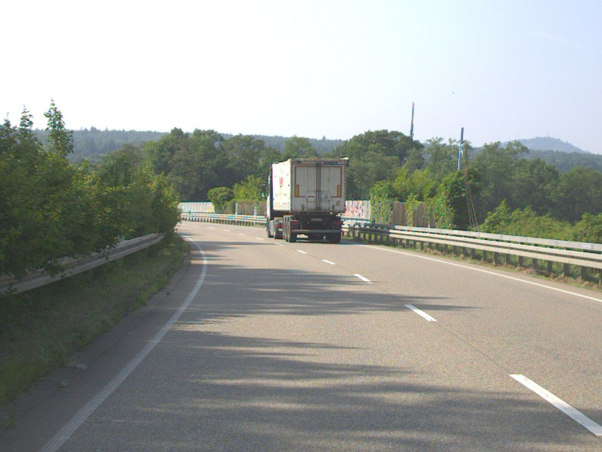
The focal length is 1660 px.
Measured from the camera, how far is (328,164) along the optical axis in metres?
72.9

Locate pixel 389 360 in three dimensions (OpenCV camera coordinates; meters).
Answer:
(0.92, 1.37, 17.07)

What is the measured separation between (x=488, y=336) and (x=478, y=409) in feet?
24.8

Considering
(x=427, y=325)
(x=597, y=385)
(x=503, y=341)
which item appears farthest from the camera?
(x=427, y=325)

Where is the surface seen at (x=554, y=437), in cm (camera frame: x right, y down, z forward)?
(172, 143, 1123)

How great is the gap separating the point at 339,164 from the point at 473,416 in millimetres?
60673

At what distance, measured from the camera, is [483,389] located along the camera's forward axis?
1431 centimetres

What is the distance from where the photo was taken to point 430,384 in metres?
14.7

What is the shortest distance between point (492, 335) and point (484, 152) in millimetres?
56745

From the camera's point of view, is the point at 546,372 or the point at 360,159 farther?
the point at 360,159

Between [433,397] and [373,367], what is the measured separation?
268 centimetres

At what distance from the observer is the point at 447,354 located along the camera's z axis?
17835mm

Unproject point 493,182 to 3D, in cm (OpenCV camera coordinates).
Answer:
(904, -203, 7760)

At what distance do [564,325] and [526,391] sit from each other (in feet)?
29.3

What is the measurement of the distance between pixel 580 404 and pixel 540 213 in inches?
2271

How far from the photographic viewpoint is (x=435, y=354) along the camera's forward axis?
17.8 meters

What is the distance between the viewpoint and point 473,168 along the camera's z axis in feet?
253

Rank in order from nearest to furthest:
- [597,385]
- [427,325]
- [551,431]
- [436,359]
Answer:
[551,431]
[597,385]
[436,359]
[427,325]

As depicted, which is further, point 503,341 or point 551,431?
point 503,341

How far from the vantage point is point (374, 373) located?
1549 cm

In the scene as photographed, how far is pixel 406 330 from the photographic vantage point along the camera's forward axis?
837 inches

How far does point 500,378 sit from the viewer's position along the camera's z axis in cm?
1524

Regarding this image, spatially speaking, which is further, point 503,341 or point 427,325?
point 427,325
